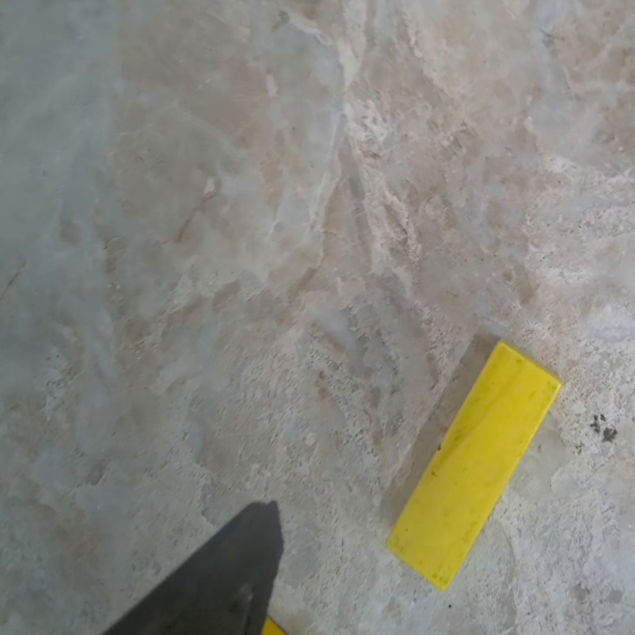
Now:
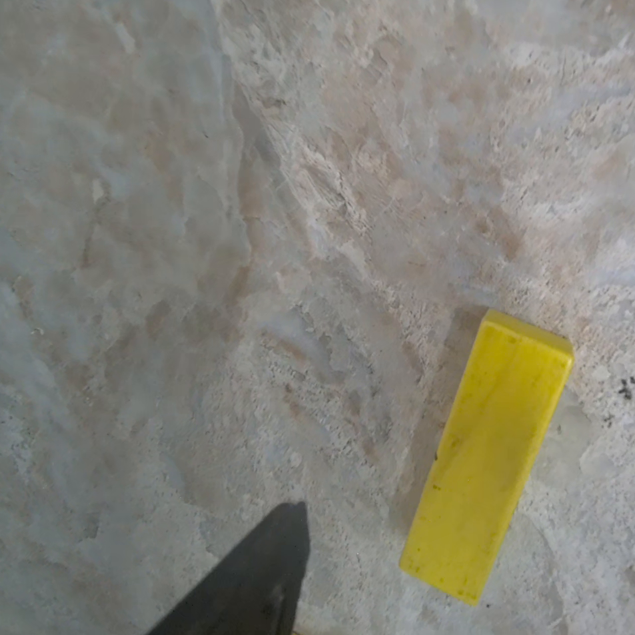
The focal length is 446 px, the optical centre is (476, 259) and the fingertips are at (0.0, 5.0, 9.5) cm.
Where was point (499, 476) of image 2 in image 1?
[488, 472]
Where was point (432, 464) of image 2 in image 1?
[434, 454]
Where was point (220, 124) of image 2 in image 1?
[325, 160]
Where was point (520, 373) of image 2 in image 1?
[521, 388]
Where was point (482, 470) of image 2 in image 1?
[475, 465]
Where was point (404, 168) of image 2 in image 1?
[458, 221]
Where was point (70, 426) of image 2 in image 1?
[111, 374]
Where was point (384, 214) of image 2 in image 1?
[435, 251]
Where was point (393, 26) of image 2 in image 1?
[471, 124]
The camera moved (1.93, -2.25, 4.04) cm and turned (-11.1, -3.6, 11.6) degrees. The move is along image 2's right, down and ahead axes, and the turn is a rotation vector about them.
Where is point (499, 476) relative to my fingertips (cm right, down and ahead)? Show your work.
Match in image 1: (488, 472)
Lens distortion: small
Corrected for the turn = (488, 472) rotated by (11.1, 3.6, -11.6) degrees = (546, 366)
Shift in y = 366 - 476 = -110 px
Pixels from centre = 366 - 259 = 107 px
Depth = (focal length * move down - pixels from centre * move ahead) / shift = (446 * (-2.25) - 107 * 4.04) / (-110) = (-1003.5 - 432.28) / (-110) = -1435.78 / (-110) = 13.1 cm
Right of the camera: about 0.7 cm
Down from the camera: about 5.9 cm
Offset = (right, down, depth) - fingertips = (0.7, 5.9, 13.1) - (0.0, 5.0, 9.5) = (0.7, 0.9, 3.6) cm
If I closed now, would that point be between the fingertips? no
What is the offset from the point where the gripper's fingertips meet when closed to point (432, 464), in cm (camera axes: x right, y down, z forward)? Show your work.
Match in image 1: (434, 454)
Lens distortion: small
Corrected for the turn = (434, 454) rotated by (11.1, 3.6, -11.6) degrees = (493, 360)
Shift in y = 360 - 464 = -104 px
Pixels from centre = 360 - 259 = 101 px
Depth = (focal length * move down - pixels from centre * move ahead) / shift = (446 * (-2.25) - 101 * 4.04) / (-104) = (-1003.5 - 408.04) / (-104) = -1411.54 / (-104) = 13.6 cm
Right of the camera: about -1.3 cm
Down from the camera: about 5.8 cm
Offset = (right, down, depth) - fingertips = (-1.3, 5.8, 13.6) - (0.0, 5.0, 9.5) = (-1.3, 0.8, 4.1) cm
If I closed now, would that point be between the fingertips? no
